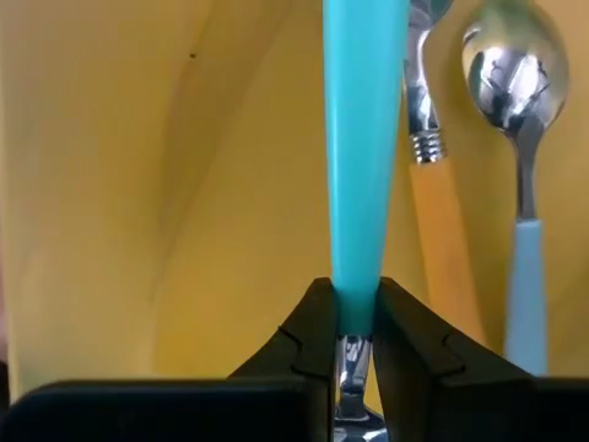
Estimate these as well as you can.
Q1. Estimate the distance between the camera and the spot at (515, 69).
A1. Approximately 11.3 cm

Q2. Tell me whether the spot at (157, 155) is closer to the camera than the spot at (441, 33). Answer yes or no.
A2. No

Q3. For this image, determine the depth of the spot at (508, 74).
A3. Approximately 11.4 cm

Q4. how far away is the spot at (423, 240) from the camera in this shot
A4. Approximately 14.0 cm

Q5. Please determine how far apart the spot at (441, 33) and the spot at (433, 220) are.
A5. Approximately 6.0 cm

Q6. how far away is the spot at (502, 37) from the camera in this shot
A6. Approximately 11.3 cm

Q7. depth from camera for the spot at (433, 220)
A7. Approximately 13.7 cm

